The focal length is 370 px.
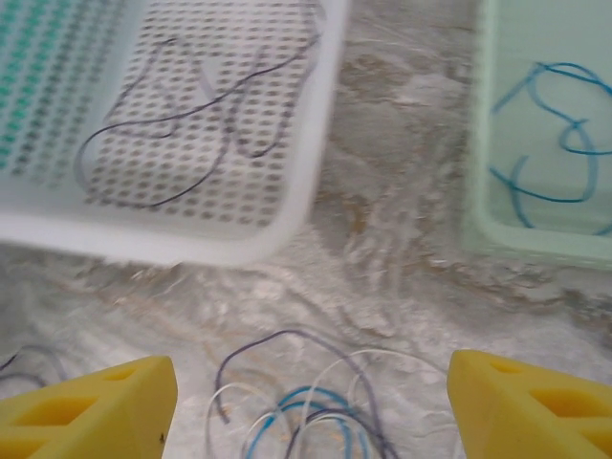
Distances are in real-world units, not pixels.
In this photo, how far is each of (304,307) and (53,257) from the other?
0.727 feet

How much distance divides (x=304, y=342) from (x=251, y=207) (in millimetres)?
109

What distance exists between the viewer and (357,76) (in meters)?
0.32

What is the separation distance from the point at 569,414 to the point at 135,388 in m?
0.09

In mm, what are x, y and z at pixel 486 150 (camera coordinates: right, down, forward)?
(95, -42, 198)

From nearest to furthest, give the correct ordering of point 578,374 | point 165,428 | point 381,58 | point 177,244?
point 165,428
point 177,244
point 578,374
point 381,58

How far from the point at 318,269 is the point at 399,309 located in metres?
0.06

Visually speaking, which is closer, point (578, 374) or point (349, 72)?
point (578, 374)

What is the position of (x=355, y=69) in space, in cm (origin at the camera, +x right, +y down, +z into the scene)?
(4.1, -13.8, 32.0)

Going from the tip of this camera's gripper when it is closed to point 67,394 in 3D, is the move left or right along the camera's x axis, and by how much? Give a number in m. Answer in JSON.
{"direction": "left", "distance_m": 0.048}

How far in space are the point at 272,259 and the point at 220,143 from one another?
4.27 inches

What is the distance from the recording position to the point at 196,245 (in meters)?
0.18

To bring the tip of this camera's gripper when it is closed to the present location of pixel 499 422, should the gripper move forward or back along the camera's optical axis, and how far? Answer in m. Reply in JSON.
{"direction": "back", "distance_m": 0.022}

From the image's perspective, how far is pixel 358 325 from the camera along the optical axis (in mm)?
262

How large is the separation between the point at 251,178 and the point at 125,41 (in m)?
0.20

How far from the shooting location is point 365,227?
28.1 centimetres

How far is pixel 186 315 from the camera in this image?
11.15 inches

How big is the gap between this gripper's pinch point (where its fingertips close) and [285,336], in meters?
0.18

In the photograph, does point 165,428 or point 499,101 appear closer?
point 165,428

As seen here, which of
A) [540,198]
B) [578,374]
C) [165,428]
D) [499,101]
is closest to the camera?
[165,428]

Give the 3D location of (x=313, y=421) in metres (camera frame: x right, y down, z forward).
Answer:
(0.004, 0.128, 0.248)

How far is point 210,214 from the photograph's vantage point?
0.30 meters

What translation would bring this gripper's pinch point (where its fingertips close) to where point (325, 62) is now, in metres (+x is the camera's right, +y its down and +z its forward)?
(0.009, -0.125, 0.106)

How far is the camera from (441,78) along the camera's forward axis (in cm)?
30.5

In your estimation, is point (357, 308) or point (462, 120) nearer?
point (357, 308)

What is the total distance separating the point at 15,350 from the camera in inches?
11.69

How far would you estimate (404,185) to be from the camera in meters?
0.28
